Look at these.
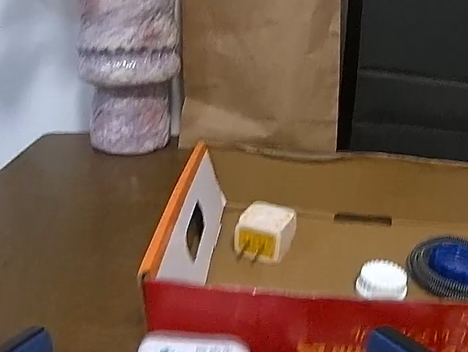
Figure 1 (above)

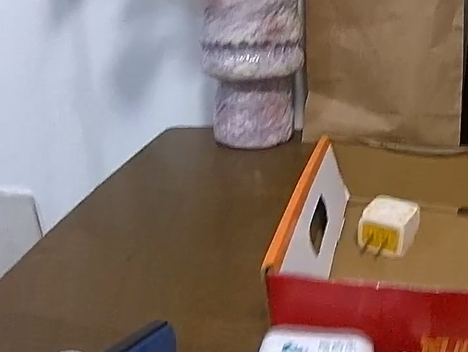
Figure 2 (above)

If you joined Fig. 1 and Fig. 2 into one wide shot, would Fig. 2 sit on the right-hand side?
No
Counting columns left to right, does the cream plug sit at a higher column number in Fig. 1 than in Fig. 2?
No
